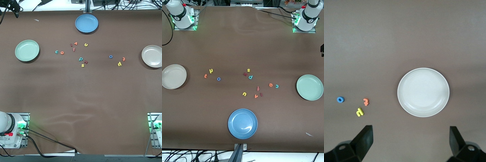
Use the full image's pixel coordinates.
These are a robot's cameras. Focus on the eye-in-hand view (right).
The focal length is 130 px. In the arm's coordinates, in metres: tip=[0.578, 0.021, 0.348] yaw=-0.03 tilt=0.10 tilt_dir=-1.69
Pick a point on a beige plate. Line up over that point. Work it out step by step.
Beige plate: pixel (423, 92)
Spot straight below the gripper: (417, 77)
Error right in the picture ≈ 0.019 m
Error up in the picture ≈ -0.058 m
Picture right, in the arm's axes = (cos(yaw), sin(yaw)) = (cos(-0.03), sin(-0.03)) = (1.000, -0.030)
Picture up, in the arm's axes = (-sin(yaw), cos(yaw)) = (0.030, 1.000)
Move = error right × picture right + error up × picture up = 0.019 × (1.000, -0.030) + (-0.058) × (0.030, 1.000) = (0.017, -0.059) m
New position = tip + move = (0.578, 0.021) + (0.017, -0.059) = (0.595, -0.038) m
Length of the move = √(0.017² + (-0.059)²) = 0.061 m
Lined up already (within 0.02 m)? 0.061 ≥ 0.02, so no
